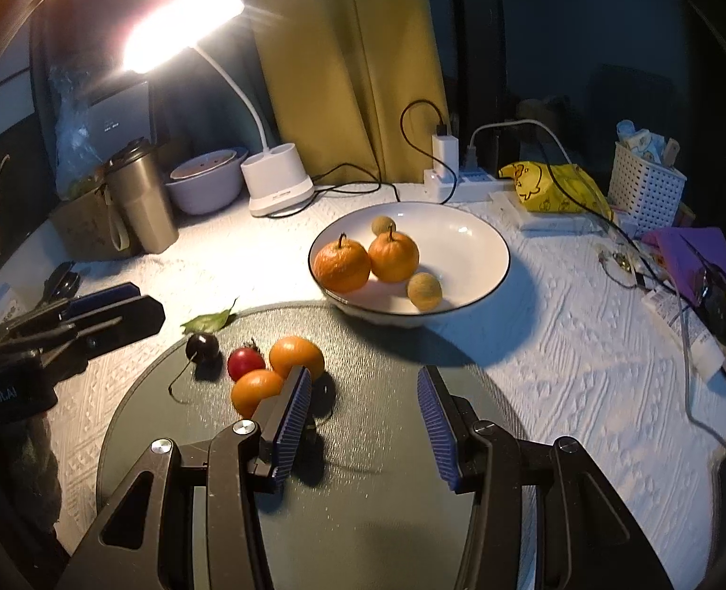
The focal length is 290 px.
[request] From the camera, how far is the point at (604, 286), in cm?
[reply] 21.6
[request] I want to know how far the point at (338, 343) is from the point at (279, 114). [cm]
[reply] 37.1
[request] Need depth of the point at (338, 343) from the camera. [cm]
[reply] 21.1
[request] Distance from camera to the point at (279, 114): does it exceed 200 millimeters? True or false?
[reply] True.
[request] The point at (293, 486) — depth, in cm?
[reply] 13.6
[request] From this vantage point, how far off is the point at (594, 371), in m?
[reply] 0.160
